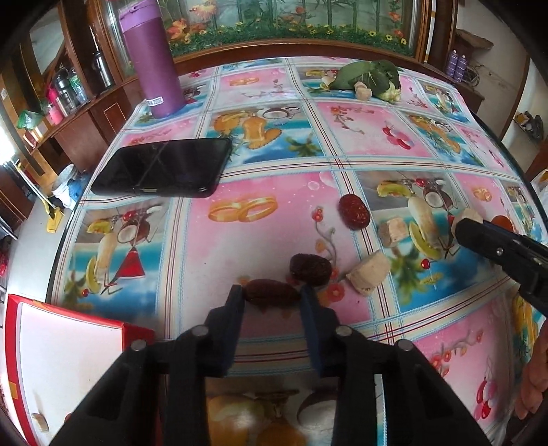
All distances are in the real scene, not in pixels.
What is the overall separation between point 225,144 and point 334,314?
0.595 ft

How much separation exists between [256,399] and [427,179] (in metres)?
0.241

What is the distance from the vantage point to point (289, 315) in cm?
12.2

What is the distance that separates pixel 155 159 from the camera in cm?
18.8

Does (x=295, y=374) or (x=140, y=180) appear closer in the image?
(x=295, y=374)

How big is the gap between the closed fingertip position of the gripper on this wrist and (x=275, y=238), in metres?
0.038

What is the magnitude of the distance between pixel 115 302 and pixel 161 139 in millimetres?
210

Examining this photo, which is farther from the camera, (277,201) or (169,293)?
(277,201)

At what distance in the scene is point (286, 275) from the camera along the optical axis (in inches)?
5.26

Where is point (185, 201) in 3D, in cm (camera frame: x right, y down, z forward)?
(-7.5, -3.1, 17.1)

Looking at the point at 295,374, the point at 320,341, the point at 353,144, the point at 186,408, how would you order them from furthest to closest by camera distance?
the point at 353,144 > the point at 295,374 > the point at 320,341 > the point at 186,408

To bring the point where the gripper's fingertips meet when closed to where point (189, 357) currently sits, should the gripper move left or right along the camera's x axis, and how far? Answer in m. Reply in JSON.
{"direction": "left", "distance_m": 0.029}

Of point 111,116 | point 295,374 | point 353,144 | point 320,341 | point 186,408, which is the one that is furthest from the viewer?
point 111,116

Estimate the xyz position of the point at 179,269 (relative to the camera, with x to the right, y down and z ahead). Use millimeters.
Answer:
(-66, 24, 141)

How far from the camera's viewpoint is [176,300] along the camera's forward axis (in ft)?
0.424

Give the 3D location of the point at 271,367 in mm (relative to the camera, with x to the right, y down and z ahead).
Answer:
(1, 76, 106)

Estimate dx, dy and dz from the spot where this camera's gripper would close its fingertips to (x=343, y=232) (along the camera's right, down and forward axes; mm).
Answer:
(53, -38, 16)

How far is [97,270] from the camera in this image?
143 millimetres

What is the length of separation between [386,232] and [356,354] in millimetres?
93

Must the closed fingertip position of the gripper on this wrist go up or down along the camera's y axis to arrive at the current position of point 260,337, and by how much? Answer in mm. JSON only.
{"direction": "down", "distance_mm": 25}

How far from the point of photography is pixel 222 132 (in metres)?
0.221

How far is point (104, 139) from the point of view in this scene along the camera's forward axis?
882mm

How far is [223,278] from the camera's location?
0.445ft

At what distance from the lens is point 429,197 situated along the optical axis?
0.158 meters

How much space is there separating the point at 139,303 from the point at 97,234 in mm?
102

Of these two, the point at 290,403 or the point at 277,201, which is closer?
the point at 290,403

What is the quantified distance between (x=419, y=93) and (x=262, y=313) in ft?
1.655
